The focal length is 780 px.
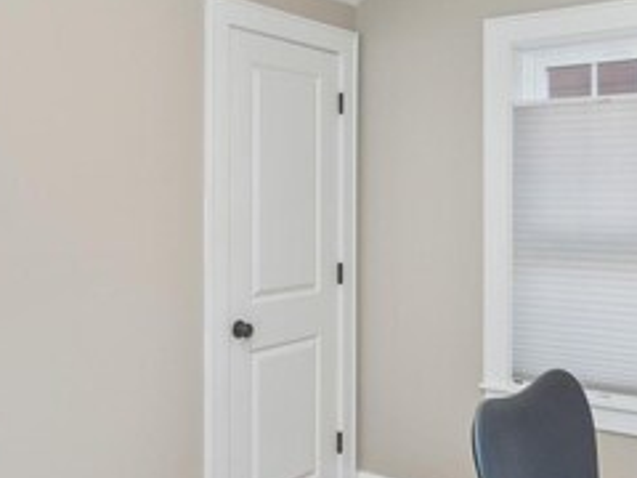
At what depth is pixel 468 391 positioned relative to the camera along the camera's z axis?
332 cm

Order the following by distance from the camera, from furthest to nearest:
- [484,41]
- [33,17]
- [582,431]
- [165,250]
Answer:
[484,41]
[165,250]
[33,17]
[582,431]

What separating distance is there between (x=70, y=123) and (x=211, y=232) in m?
0.70

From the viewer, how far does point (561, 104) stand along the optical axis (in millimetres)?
3062

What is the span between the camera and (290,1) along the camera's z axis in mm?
3184

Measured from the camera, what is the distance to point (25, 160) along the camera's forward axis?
2244 mm

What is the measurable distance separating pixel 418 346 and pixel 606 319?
0.82 m

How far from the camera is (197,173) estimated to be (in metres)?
2.82

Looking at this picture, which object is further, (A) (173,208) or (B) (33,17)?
(A) (173,208)

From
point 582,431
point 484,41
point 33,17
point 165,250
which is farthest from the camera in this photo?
point 484,41

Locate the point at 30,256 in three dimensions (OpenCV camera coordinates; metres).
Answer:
(-0.85, 0.05, 2.28)

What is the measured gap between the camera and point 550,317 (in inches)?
123

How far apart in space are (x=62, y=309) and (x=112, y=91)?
71cm

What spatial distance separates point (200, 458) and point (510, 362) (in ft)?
4.24

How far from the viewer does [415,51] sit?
341 centimetres

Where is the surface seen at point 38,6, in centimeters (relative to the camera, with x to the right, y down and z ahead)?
(-83, -69, 226)

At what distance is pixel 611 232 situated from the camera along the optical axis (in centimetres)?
298

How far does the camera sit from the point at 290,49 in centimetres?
317

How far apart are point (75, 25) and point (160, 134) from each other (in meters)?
0.46

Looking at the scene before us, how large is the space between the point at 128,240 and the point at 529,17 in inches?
70.0

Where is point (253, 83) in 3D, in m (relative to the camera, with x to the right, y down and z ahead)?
(-0.26, -0.61, 3.01)

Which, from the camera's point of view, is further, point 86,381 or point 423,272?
point 423,272

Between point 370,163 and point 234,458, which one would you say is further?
point 370,163
